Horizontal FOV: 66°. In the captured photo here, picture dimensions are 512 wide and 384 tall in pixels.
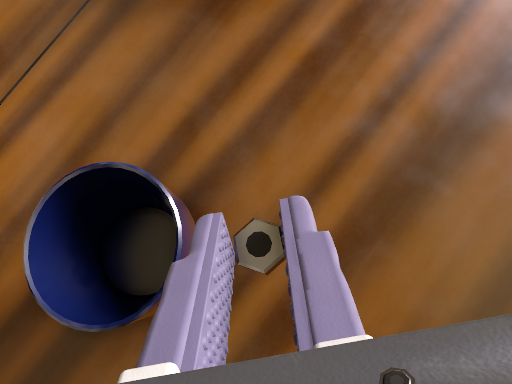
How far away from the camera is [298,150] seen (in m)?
0.25

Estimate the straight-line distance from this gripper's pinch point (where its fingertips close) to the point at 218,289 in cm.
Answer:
4.1

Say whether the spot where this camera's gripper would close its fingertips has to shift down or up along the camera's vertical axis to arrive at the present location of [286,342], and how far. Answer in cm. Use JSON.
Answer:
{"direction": "down", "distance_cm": 7.2}

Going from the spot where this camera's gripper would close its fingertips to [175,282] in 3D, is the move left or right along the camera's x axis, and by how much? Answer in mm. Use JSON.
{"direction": "left", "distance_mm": 23}

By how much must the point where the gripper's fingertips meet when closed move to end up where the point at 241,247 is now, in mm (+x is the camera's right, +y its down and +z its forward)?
(-6, 7, -3)

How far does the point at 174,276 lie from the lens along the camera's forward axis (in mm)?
115

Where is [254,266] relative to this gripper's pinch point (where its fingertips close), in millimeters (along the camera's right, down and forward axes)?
(-1, 14, -5)

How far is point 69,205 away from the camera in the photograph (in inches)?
8.72

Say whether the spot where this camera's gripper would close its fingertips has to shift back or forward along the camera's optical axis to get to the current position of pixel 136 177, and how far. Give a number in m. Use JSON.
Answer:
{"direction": "forward", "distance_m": 0.064}

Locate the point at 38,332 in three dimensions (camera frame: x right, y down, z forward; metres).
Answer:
(-0.136, 0.088, 0.247)

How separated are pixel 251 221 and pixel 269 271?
0.066 feet

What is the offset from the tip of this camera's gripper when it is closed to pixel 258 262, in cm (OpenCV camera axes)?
(0.1, 1.3, -0.5)

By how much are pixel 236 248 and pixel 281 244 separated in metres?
0.02

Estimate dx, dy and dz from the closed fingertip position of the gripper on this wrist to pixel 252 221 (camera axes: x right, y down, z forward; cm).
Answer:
(-0.1, -0.2, 0.0)

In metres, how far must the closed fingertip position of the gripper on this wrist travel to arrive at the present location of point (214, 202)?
0.10

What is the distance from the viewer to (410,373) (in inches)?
2.16

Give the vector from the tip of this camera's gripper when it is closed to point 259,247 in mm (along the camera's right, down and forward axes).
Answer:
(1, 7, -4)

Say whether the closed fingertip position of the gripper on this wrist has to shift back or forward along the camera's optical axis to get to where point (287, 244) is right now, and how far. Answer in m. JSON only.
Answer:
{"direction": "back", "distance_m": 0.035}

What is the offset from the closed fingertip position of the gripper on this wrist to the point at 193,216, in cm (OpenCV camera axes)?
(-4.0, 0.2, 9.7)

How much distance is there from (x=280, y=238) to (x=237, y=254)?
1.7cm
